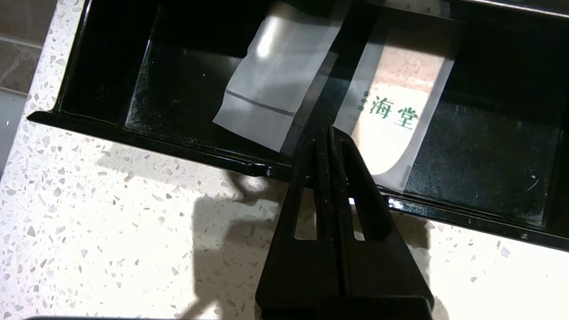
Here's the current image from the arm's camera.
3D dist the surface at [501, 123] to the surface at [174, 62] (centimetres): 16.1
nearer item, the surface at [367, 66] vs the surface at [174, 62]: surface at [367, 66]
range to the surface at [229, 21] (centimetres): 16.6
depth of the surface at [501, 123] (centimetres): 14.3
depth to the surface at [540, 197] (centimetres): 14.2
the surface at [96, 144] depth value (centimetres): 17.7
the surface at [229, 21] / the surface at [96, 144] distance (centimetres): 9.6
true distance the surface at [327, 68] to the surface at [367, 66] (centimetres): 2.0
